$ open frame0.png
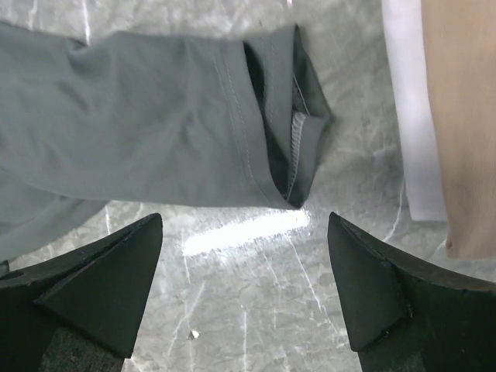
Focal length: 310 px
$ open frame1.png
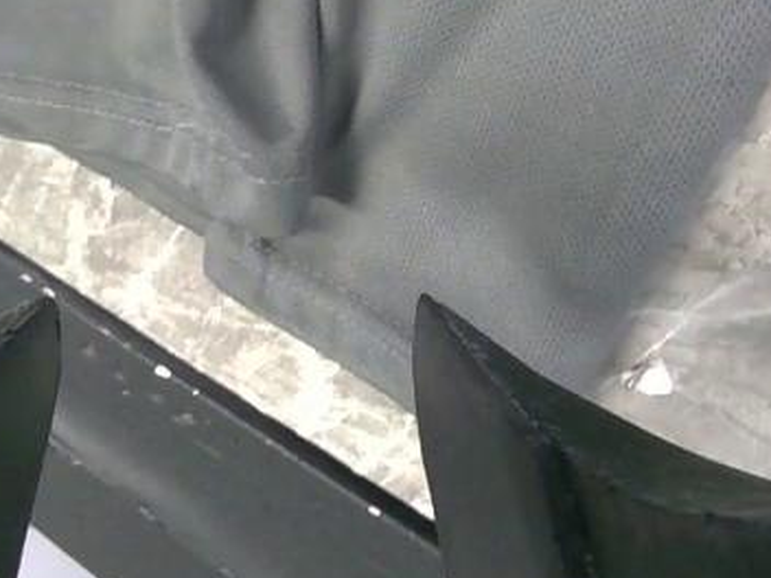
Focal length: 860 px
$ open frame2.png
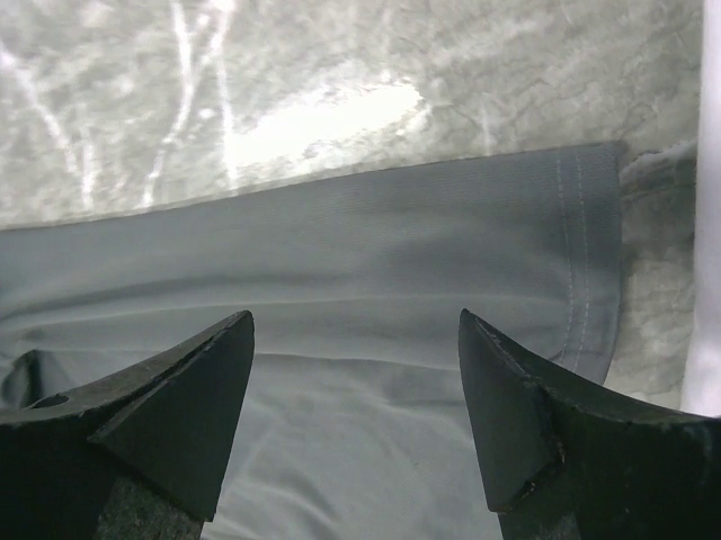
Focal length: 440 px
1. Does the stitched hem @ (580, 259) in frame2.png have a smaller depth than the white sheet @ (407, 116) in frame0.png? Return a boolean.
false
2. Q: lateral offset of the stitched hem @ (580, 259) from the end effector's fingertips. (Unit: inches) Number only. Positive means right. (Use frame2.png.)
3.5
